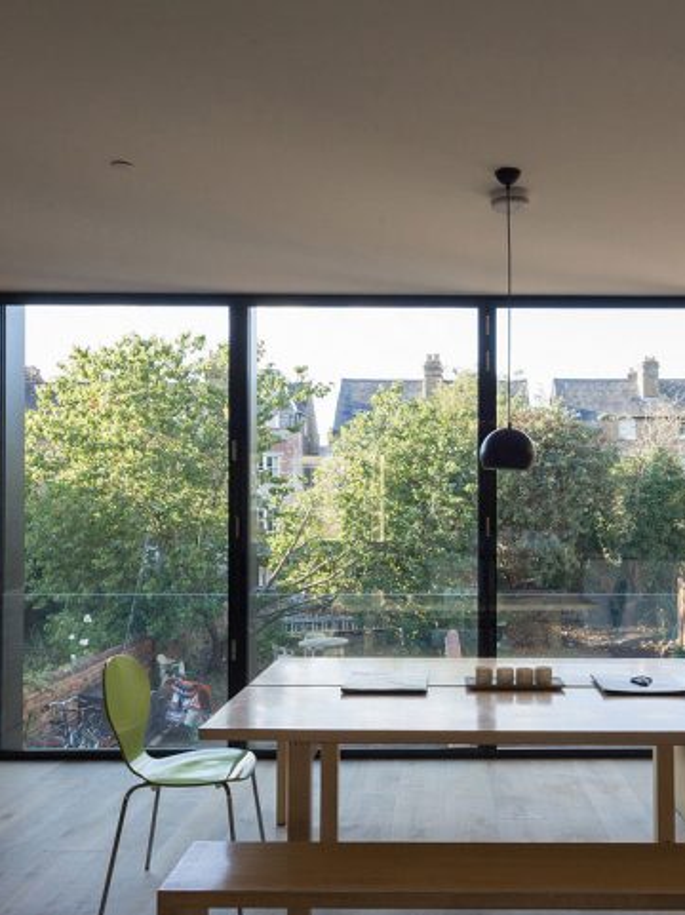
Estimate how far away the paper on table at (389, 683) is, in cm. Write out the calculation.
Opposite edges: (341, 683), (428, 683)
Actual size ≈ 31.2 cm
Size in the image = 428 - 341 = 87 px
Focal length ≈ 1040 px
Distance = focal length × actual size / size in the image = 1040 × 31.2 / 87 = 373.0 cm
